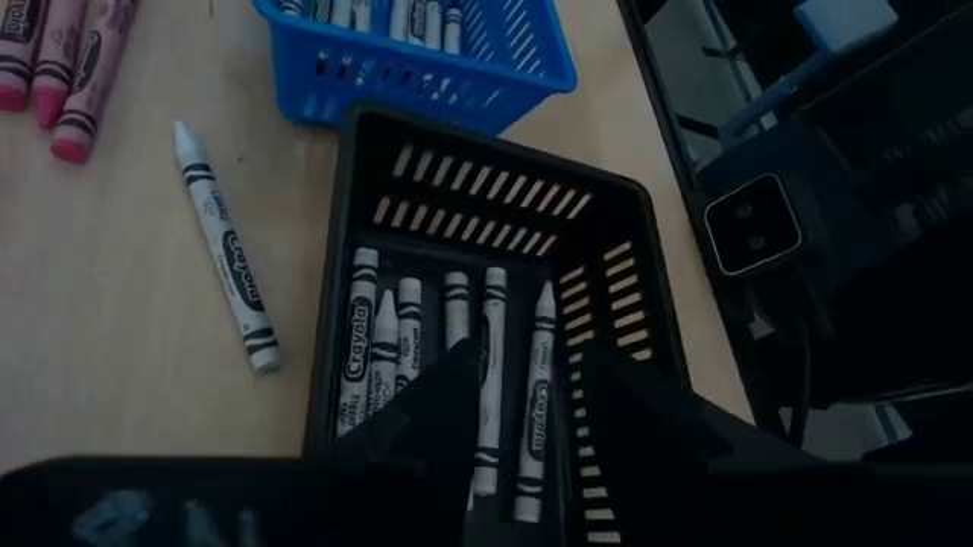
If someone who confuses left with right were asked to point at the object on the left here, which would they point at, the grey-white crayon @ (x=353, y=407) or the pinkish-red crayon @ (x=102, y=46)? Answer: The grey-white crayon.
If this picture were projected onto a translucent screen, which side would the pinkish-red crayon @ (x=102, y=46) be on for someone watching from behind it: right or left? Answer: Right.
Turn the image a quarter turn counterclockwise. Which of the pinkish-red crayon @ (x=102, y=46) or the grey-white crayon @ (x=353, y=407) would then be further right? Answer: The grey-white crayon.
